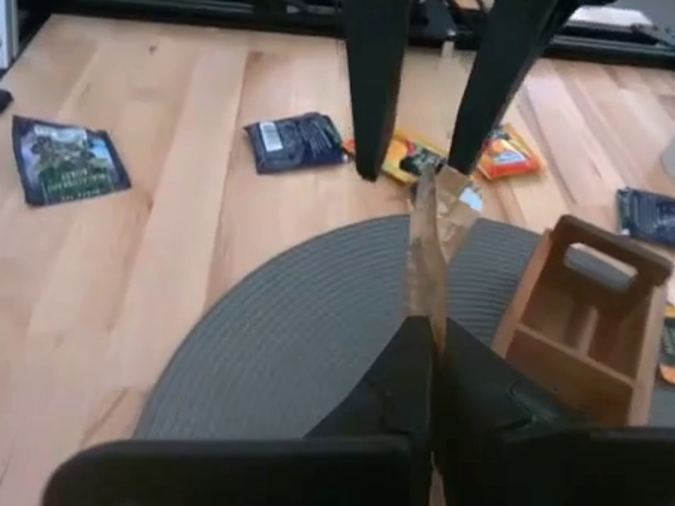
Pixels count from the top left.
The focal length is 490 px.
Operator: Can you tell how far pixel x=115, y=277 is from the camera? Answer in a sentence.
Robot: I'd estimate 308 mm.
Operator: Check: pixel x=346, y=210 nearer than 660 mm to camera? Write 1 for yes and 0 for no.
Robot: 1
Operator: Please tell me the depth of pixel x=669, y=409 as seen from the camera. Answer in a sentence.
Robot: That's 270 mm.
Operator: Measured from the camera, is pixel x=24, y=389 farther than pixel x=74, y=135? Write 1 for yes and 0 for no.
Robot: 0
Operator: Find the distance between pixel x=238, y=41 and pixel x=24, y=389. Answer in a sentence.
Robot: The distance is about 394 mm.
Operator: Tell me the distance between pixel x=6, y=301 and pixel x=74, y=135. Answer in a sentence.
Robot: The distance is about 138 mm.
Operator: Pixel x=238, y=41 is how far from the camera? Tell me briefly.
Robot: Roughly 520 mm from the viewpoint.
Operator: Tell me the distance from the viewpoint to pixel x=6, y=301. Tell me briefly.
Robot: About 293 mm.
